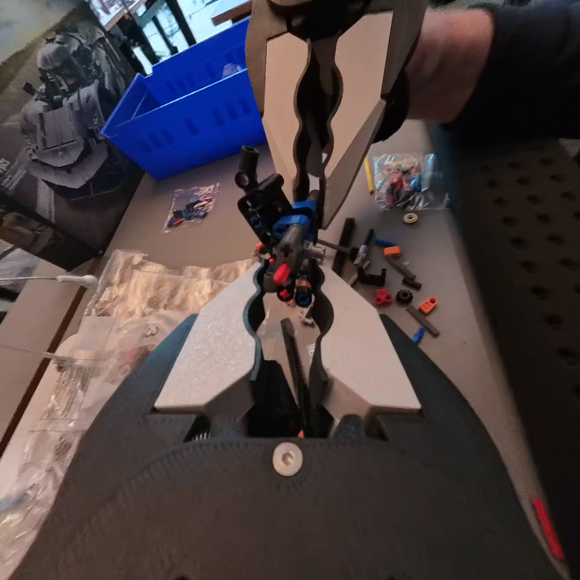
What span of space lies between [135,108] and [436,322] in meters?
0.609

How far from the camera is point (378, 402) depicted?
6.3 centimetres

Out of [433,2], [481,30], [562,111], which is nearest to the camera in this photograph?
[481,30]

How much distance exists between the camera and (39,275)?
0.443 m

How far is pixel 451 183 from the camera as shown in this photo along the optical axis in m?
0.243

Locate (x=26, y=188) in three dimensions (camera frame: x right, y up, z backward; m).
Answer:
(-0.351, 0.135, -0.324)

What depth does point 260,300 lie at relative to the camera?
105 millimetres

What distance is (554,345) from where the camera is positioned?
0.506 feet

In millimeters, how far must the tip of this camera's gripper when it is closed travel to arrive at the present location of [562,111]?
284

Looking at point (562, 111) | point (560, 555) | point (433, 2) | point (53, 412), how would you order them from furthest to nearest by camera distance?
point (433, 2)
point (53, 412)
point (562, 111)
point (560, 555)

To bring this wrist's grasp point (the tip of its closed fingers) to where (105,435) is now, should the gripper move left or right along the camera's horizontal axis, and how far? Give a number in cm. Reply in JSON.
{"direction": "left", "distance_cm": 4.3}

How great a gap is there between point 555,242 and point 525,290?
2.04 inches

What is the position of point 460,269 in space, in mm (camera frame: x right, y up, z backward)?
(151, 18, -215)

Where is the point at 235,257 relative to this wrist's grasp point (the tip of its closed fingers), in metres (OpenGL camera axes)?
(-0.069, 0.025, -0.157)

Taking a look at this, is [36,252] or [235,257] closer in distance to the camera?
[235,257]

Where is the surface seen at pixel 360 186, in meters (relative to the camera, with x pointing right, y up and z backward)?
(0.086, 0.127, -0.299)

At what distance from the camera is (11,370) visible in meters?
0.346

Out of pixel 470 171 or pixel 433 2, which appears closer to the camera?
pixel 470 171

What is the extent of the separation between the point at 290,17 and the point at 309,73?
1.36 inches

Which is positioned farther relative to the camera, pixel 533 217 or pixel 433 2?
pixel 433 2

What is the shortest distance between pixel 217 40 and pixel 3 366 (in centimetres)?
63.4

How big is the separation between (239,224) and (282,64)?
0.716ft

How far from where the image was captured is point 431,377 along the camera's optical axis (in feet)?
0.229

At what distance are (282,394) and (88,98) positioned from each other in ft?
1.834

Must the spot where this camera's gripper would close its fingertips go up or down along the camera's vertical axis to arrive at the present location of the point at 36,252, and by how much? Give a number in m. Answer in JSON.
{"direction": "up", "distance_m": 0.041}

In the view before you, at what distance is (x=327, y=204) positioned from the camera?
0.411 ft

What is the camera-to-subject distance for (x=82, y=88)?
39.6 centimetres
